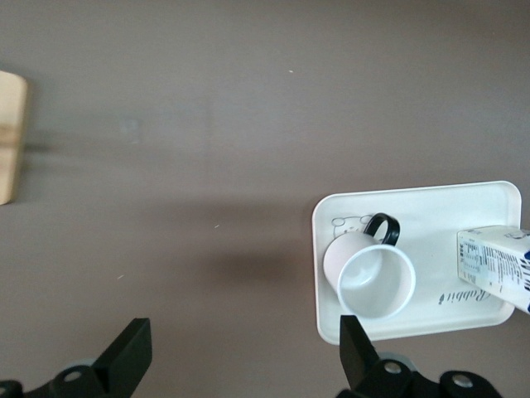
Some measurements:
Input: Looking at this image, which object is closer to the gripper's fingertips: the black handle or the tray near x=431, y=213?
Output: black handle
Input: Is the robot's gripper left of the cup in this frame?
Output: Yep
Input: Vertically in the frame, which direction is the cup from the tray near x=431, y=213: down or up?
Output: down
